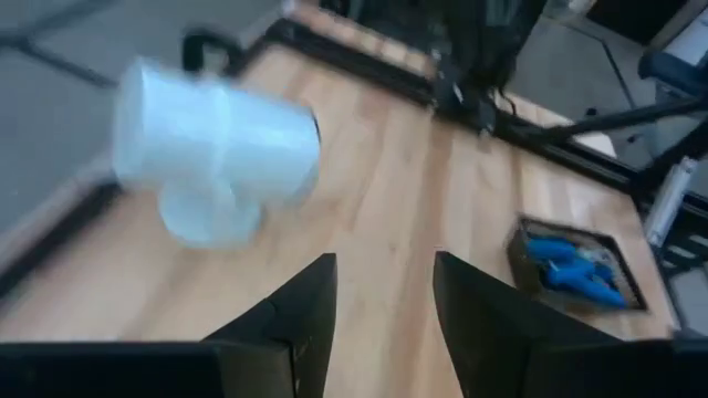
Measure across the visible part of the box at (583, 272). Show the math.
Physical size ≈ 16.1 cm
Opposite edges: (507, 254), (637, 285)
Size in pixels = √((637 − 507)² + (285 − 254)²) = 134 px
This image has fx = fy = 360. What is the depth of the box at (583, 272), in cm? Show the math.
Distance = focal length × physical size ÷ size in pixels = 360 × 16.1 ÷ 134 = 43.3 cm
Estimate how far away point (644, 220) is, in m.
0.631
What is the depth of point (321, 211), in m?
0.445
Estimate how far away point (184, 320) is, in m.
0.326
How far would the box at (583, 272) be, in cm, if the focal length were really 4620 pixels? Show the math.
Distance = focal length × physical size ÷ size in pixels = 4620 × 16.1 ÷ 134 = 555.1 cm
